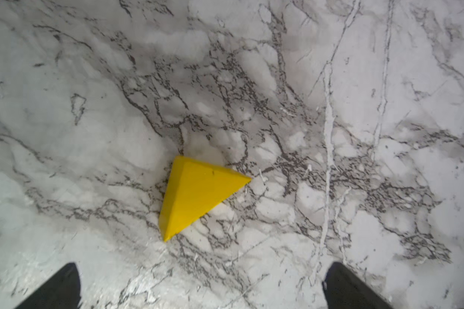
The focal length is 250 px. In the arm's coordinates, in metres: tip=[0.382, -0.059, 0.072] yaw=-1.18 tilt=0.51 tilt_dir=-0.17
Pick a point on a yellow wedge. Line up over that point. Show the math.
Yellow wedge: pixel (194, 193)
Where the gripper would land: (177, 235)
Offset right in the picture ≈ 0.010 m
Offset up in the picture ≈ 0.021 m
Picture right, in the arm's axes = (cos(yaw), sin(yaw)) = (cos(-1.18), sin(-1.18)) = (0.381, -0.925)
Picture up, in the arm's axes = (-sin(yaw), cos(yaw)) = (0.925, 0.381)
Move = offset right · picture right + offset up · picture up = 0.010 · (0.381, -0.925) + 0.021 · (0.925, 0.381) = (0.023, -0.001) m
Target = tip + move = (0.382, -0.059) + (0.023, -0.001) = (0.405, -0.060) m
Distance to move = √(0.023² + (-0.001)²) = 0.023 m
Lined up already (within 0.02 m)? 0.023 ≥ 0.02, so no
